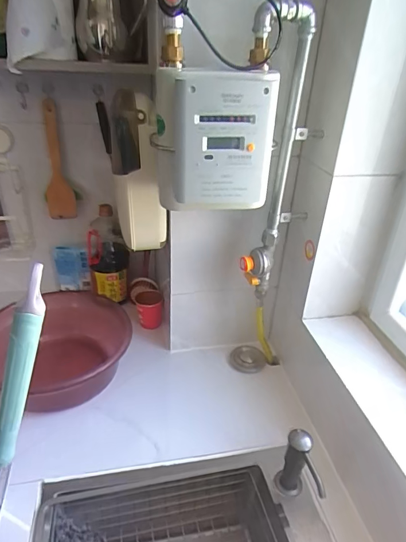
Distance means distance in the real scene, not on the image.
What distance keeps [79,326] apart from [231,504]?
522 mm

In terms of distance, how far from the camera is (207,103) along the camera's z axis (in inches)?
20.30

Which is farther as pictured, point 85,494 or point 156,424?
point 156,424

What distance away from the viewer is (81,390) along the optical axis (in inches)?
30.89

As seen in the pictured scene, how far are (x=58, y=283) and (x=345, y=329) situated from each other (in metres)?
0.81

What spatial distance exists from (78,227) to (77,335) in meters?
0.31

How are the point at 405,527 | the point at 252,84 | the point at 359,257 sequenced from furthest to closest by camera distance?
1. the point at 359,257
2. the point at 405,527
3. the point at 252,84

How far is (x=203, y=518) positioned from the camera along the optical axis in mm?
720

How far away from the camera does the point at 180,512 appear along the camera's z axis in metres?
0.71

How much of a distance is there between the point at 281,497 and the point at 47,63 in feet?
3.15

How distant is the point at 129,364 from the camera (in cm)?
93.8

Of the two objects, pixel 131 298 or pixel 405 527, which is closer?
pixel 405 527

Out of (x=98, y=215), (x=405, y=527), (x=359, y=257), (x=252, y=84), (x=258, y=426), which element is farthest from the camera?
(x=98, y=215)

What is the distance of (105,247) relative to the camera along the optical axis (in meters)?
1.07

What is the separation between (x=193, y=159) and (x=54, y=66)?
0.51 m

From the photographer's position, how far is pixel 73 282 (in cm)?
115.4

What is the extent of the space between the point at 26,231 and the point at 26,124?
28.4cm

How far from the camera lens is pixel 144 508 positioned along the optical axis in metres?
0.69

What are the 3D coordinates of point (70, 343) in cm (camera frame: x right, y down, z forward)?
(-32.3, 17.5, 94.9)

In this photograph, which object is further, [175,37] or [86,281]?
[86,281]

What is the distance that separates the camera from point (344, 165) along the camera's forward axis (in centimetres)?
70.4

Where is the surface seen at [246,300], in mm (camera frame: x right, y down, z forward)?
(103, 70, 929)

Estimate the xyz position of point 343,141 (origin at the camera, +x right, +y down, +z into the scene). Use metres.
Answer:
(0.245, -0.225, 0.680)
